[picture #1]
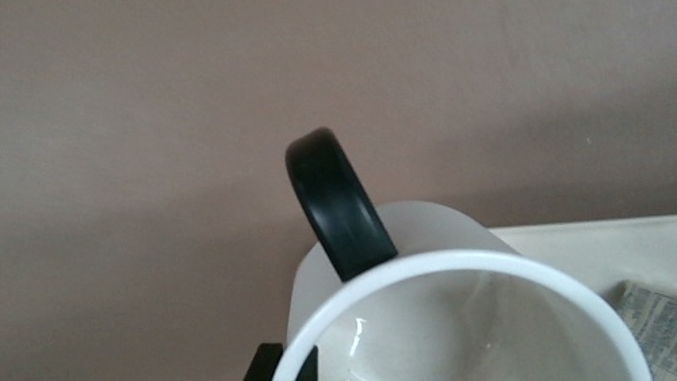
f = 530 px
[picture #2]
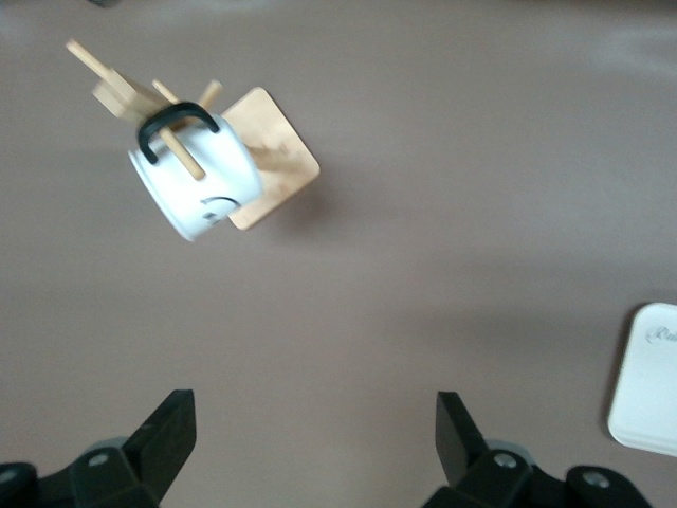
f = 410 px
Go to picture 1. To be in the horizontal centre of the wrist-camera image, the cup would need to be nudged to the left.
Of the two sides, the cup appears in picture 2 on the left.
